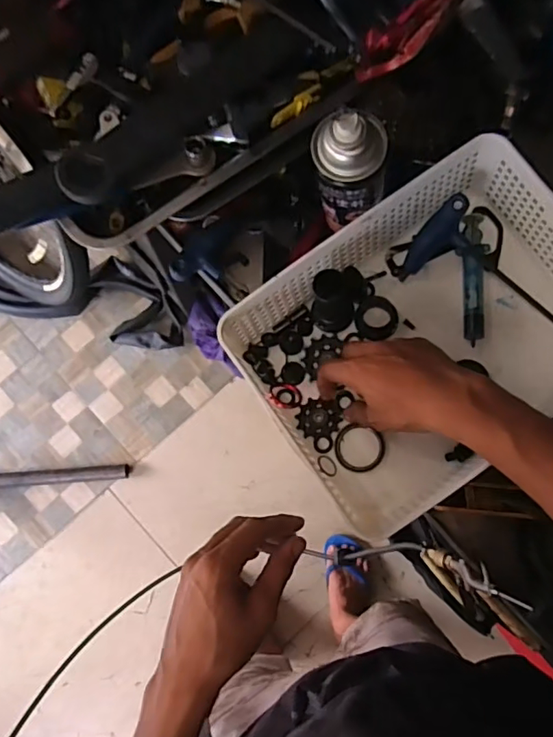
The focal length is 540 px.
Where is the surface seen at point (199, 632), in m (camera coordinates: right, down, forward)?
(-0.052, 0.185, 0.367)

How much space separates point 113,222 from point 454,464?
15.77 inches

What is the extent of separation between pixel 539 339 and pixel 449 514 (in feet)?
0.667

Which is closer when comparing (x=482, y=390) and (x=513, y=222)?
(x=482, y=390)

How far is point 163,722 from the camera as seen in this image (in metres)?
0.352

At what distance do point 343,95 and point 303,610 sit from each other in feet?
3.831

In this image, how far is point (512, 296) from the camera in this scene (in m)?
0.549

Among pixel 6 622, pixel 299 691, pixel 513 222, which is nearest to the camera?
pixel 299 691

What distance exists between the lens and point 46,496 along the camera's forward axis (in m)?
1.458

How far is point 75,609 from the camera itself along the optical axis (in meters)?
1.400

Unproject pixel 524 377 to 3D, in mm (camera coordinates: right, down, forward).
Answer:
(255, 11, 527)

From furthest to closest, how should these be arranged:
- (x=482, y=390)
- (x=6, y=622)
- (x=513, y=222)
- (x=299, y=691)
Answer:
1. (x=6, y=622)
2. (x=513, y=222)
3. (x=299, y=691)
4. (x=482, y=390)

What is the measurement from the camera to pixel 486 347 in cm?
54.2

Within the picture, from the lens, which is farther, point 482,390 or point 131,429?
point 131,429

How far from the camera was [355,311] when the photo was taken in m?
0.562

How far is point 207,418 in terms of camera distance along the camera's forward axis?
147.6 centimetres

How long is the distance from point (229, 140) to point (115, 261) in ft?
3.437

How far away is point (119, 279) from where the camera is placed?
1.583 m

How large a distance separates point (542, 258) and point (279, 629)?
112.1 centimetres

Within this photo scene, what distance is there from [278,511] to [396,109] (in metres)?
1.097

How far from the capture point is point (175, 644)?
37.4 cm

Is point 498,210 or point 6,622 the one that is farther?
point 6,622

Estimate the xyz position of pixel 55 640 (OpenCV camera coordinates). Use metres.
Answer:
(-0.552, 0.698, 1.385)
